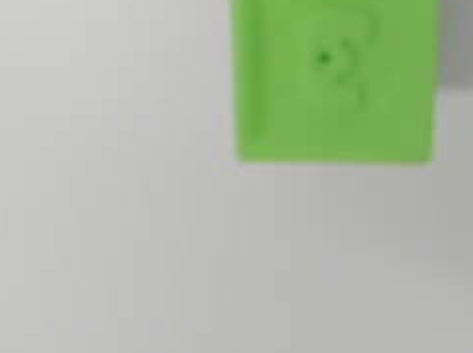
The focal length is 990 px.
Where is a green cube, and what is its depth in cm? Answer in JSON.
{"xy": [334, 16], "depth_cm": 26.0}
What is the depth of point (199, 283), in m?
0.39
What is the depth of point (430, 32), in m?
0.26
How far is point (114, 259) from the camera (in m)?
0.39
